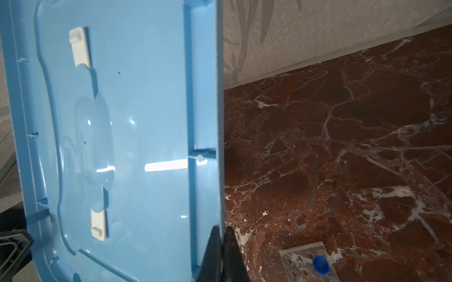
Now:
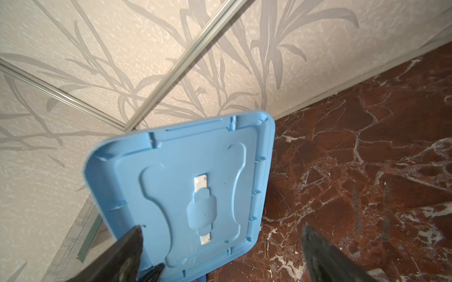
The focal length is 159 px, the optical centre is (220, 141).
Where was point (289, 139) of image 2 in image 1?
[261, 105]
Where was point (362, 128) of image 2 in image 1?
[337, 103]
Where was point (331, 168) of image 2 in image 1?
[297, 140]
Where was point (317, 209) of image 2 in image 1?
[274, 180]
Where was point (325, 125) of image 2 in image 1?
[301, 95]
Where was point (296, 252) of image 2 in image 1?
[245, 220]
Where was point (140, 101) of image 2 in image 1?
hidden
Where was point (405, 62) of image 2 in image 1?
[395, 40]
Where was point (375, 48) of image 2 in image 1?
[373, 15]
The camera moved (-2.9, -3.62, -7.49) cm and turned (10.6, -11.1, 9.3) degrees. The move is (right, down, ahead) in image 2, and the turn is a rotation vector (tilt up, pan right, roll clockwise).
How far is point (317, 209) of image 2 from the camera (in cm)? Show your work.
In image 1: (274, 180)
Lens distortion: small
Without the rotation = (274, 180) rotated by (-10.6, 11.1, -9.3) degrees = (326, 205)
Shift in x = 326 - 317 = 9 px, too small to triangulate
Depth by eye: about 40.0 cm
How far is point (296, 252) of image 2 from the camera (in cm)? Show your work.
In image 1: (245, 220)
Lens distortion: small, but non-square pixels can throw off triangulation
Depth by eye: about 39.5 cm
